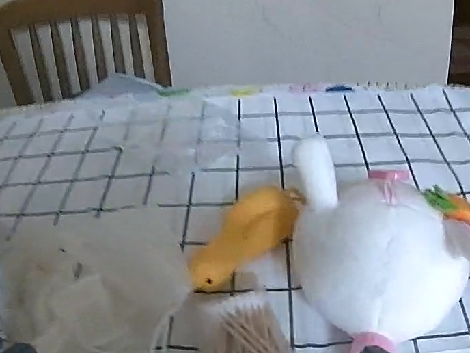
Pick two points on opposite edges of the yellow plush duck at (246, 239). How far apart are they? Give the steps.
True size ≈ 4.2 cm
Opposite edges: (225, 212), (260, 258)
Size in pixels = √((260 − 225)² + (258 − 212)²) = 58 px
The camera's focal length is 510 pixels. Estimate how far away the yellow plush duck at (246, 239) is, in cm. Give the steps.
Depth = focal length × true size ÷ size in pixels = 510 × 4.2 ÷ 58 = 36.9 cm
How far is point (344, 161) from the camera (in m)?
0.437
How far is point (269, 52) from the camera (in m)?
1.221
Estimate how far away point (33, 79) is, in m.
1.230
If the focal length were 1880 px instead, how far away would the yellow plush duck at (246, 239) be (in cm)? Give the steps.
Depth = focal length × true size ÷ size in pixels = 1880 × 4.2 ÷ 58 = 136.1 cm
